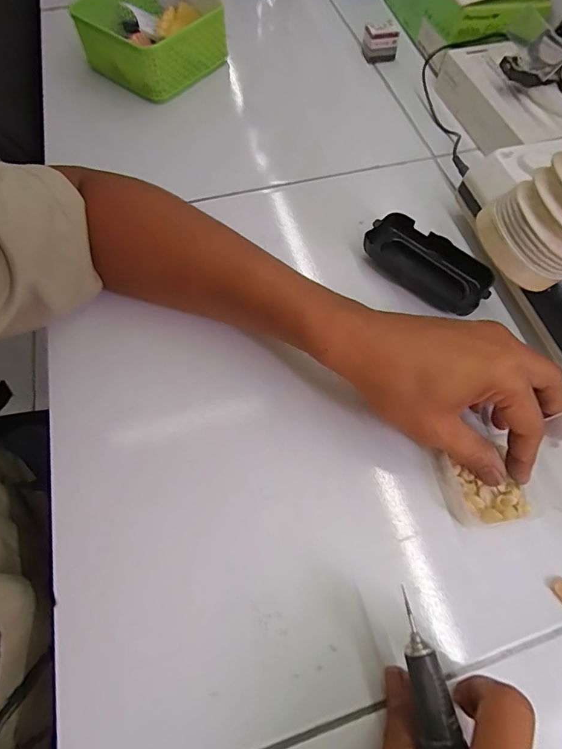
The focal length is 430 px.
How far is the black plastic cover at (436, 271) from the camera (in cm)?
38.1
